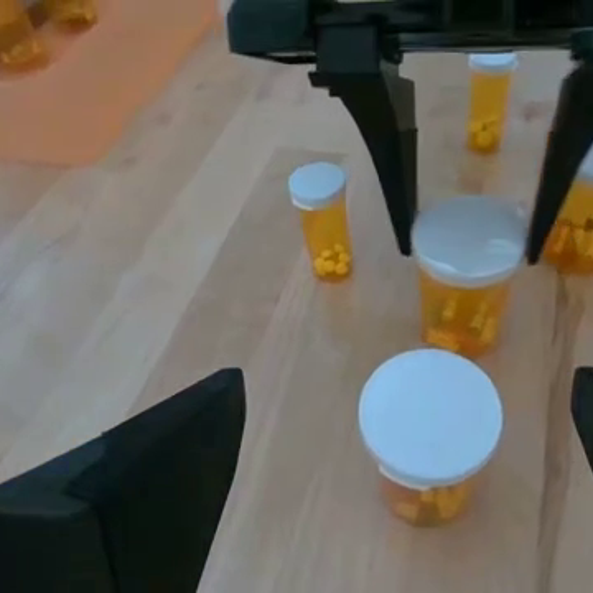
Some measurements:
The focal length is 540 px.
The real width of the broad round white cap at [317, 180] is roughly 1.0in.
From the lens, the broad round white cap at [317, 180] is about 9.6in away.
